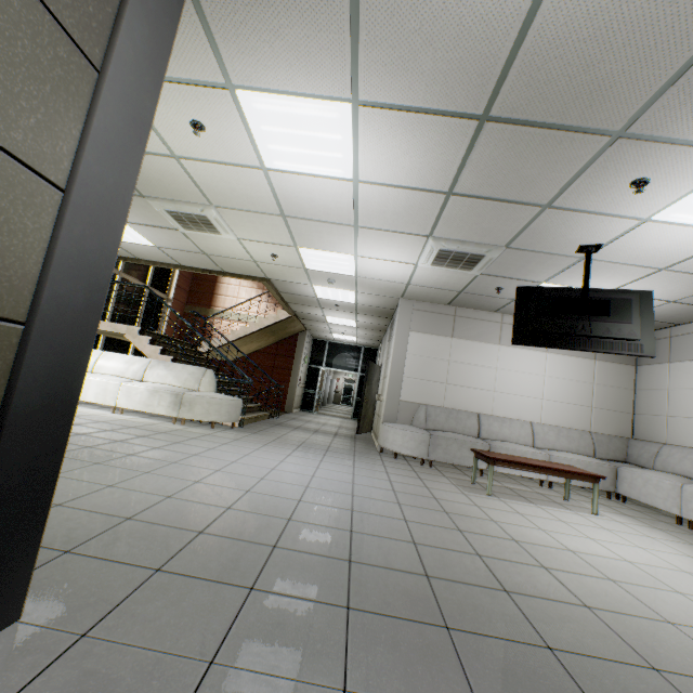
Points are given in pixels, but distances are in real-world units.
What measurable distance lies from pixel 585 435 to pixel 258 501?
678 centimetres

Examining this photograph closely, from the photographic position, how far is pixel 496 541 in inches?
120

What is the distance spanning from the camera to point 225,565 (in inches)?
76.7

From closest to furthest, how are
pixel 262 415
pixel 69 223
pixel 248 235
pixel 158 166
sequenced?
pixel 69 223
pixel 158 166
pixel 248 235
pixel 262 415

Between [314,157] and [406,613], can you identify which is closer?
[406,613]

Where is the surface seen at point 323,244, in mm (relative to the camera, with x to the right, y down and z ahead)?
(-365, -1606, 5438)

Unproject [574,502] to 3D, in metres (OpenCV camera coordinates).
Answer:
(3.46, 2.37, 5.25)

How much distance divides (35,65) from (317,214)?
3602 millimetres

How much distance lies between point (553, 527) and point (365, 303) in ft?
19.3

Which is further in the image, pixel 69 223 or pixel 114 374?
pixel 114 374

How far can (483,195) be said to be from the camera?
3584 mm

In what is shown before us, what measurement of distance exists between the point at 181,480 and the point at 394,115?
12.2 feet

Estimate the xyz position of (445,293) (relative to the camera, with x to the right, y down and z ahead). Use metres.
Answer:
(1.95, -1.03, 6.81)

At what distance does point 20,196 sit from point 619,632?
135 inches

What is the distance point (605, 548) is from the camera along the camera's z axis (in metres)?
3.36

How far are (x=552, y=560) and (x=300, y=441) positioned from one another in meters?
4.72

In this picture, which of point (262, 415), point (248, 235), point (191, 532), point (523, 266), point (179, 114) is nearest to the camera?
point (191, 532)

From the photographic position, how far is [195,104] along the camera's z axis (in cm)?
300

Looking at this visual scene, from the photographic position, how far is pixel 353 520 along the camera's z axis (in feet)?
9.79

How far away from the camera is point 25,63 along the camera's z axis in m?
1.08

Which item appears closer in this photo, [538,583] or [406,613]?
[406,613]

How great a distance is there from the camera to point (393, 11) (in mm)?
2031

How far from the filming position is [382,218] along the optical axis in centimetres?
436
